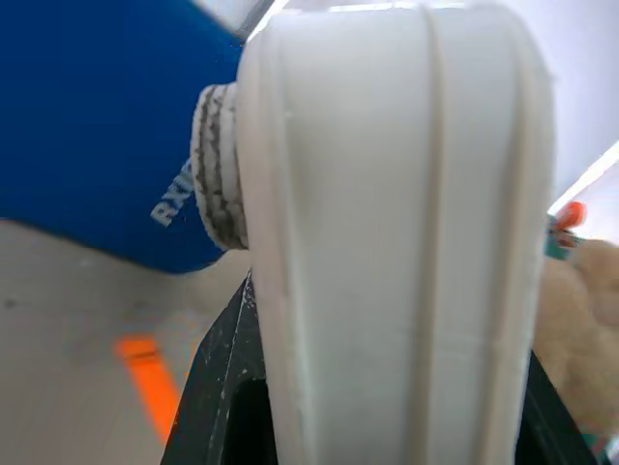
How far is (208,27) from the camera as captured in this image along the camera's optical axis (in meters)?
0.240

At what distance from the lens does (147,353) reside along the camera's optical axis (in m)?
0.255

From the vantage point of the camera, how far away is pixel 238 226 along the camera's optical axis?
0.216 feet

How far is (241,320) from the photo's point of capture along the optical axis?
0.070m

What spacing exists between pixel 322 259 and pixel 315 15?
3.8 cm

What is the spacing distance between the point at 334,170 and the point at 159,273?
31.5 cm

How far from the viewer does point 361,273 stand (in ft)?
0.187

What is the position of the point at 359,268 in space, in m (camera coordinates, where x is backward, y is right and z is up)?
(-0.057, 0.007, -0.005)

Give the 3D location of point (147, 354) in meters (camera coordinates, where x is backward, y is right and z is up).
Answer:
(-0.254, -0.108, -0.081)

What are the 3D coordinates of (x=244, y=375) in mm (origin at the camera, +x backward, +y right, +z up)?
(-62, -11, -23)

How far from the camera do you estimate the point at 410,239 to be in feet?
0.188

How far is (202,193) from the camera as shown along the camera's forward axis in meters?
0.066

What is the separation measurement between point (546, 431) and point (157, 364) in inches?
9.62

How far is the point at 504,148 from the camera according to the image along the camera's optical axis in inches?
2.21

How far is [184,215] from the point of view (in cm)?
31.6

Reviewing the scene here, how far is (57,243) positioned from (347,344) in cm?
29.4
